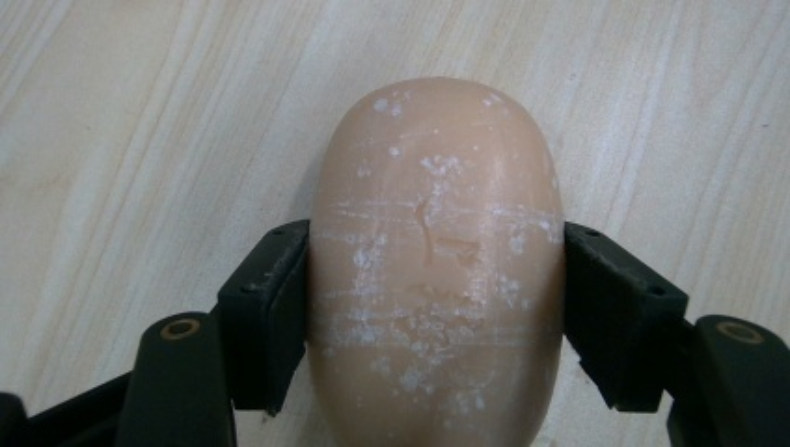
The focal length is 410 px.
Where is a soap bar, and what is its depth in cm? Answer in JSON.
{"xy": [436, 257], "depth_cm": 7.4}
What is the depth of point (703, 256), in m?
0.120
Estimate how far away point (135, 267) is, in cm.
12.0
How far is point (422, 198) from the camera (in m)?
0.076
